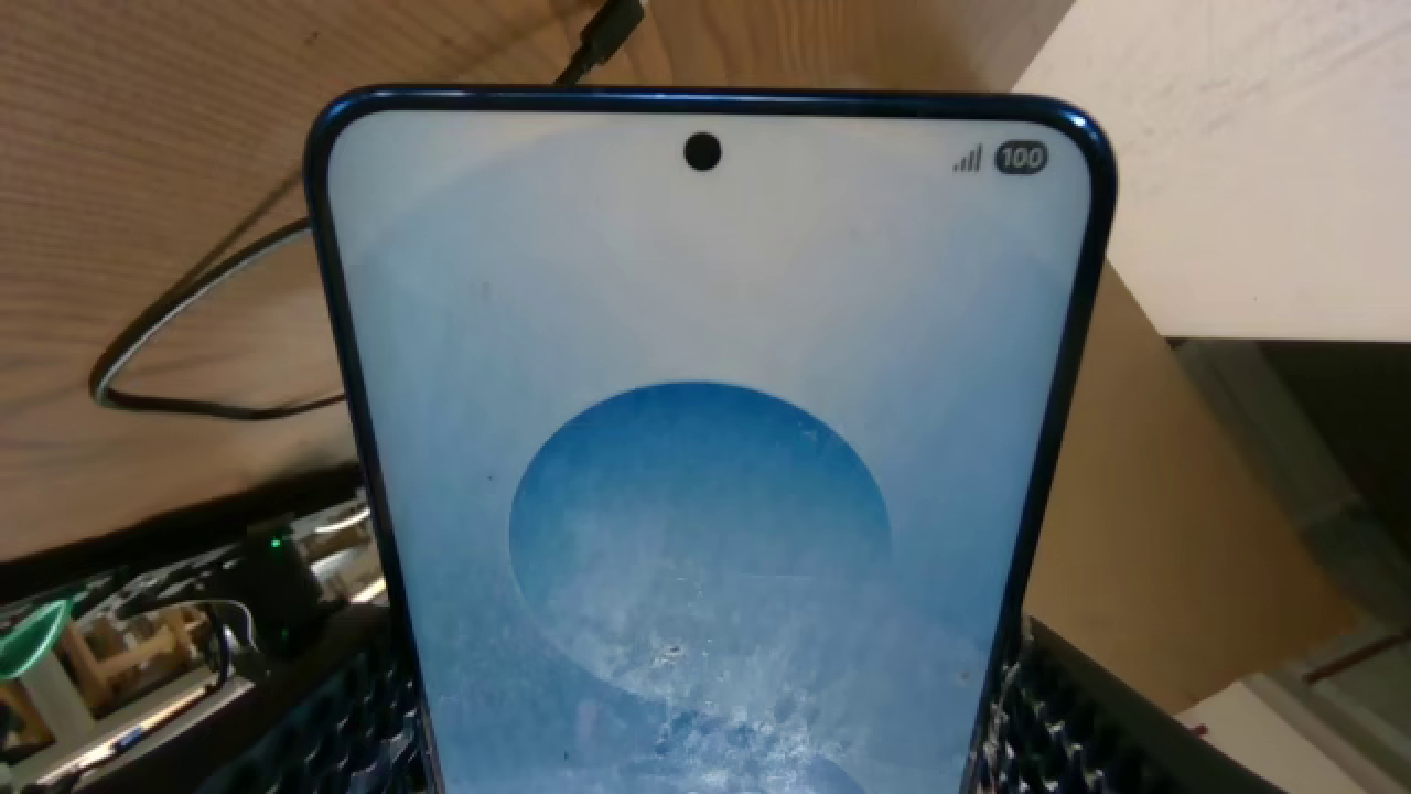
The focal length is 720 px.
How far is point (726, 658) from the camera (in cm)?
8.3
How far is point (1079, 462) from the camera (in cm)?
90.0
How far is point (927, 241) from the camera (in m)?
0.065
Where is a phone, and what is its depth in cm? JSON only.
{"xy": [713, 305], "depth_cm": 6.8}
